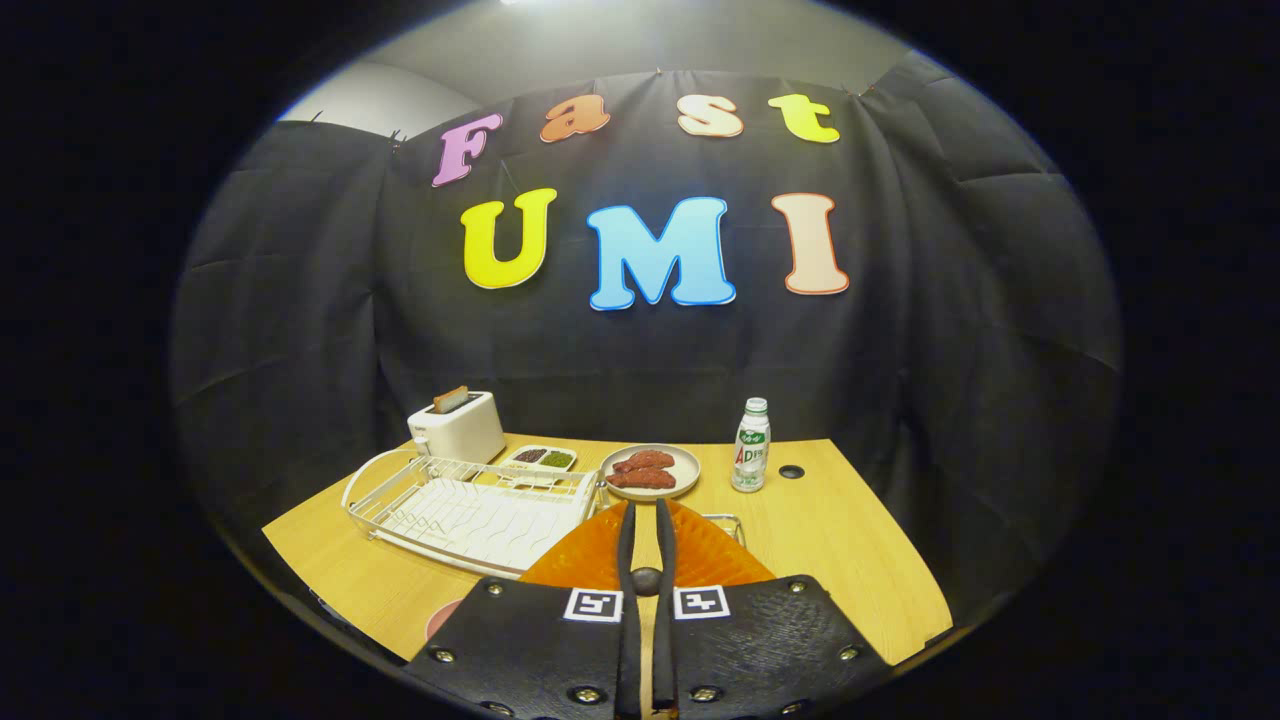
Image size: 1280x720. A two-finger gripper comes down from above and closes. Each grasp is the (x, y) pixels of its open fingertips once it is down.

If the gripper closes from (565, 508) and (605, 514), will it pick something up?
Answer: Yes

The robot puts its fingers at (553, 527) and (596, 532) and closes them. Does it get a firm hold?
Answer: No

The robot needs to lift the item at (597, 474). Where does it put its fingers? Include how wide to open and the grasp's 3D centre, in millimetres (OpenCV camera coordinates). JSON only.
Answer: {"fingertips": [[570, 493], [609, 506]], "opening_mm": 74, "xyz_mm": [-93, 224, 463]}

